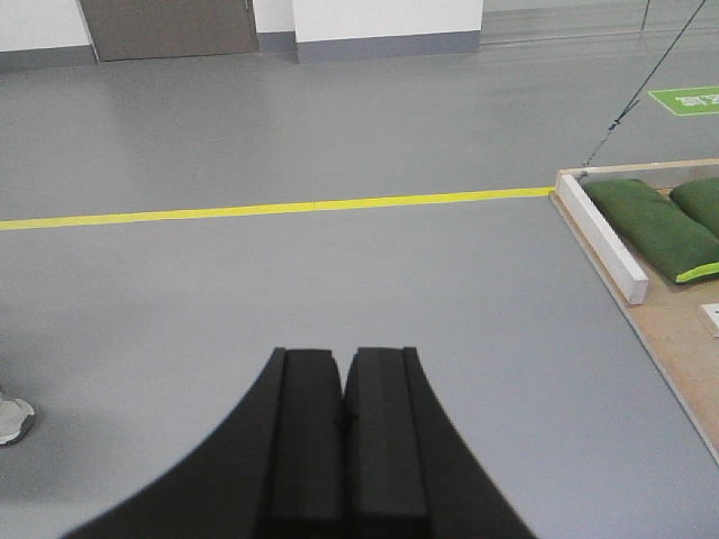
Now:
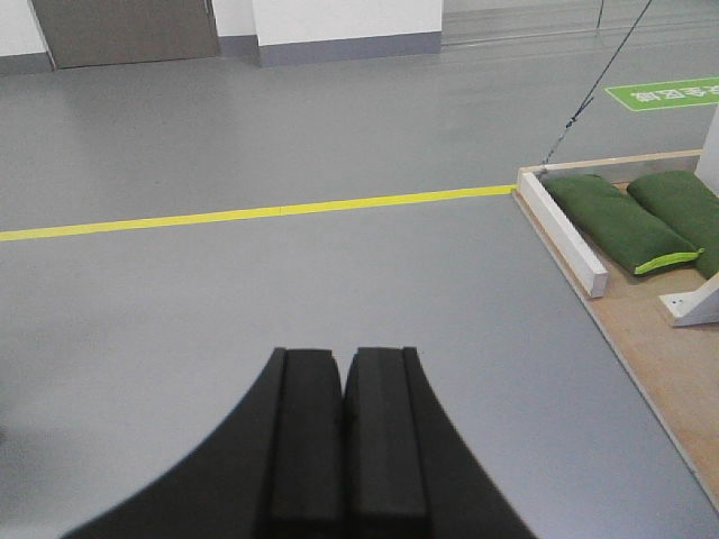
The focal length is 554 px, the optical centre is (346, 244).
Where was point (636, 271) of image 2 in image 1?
[678, 279]
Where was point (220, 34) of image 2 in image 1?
[259, 30]
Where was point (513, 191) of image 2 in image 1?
[552, 193]
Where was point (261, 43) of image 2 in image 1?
[298, 39]
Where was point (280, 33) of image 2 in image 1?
[318, 30]
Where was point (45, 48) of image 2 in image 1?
[89, 41]
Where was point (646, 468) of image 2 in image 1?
[683, 479]
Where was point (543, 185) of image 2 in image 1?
[582, 188]
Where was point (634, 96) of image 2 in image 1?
[679, 100]
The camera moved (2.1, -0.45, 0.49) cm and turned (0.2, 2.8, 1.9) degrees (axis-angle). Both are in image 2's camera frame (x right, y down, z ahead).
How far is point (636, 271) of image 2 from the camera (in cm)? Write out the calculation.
In image 1: (678, 279)
Lens distortion: small
With the camera's turn undone = (678, 279) rotated by (-0.2, -2.8, -1.9) degrees = (643, 270)
Parallax in x = 643 - 636 = 7 px, too small to triangulate
Depth ≈ 139.7 cm
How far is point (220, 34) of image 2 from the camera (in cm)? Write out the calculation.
In image 1: (259, 30)
Lens distortion: small
With the camera's turn undone = (259, 30) rotated by (-0.2, -2.8, -1.9) degrees = (224, 34)
Parallax in x = 224 - 220 = 4 px, too small to triangulate
Depth ≈ 314.0 cm
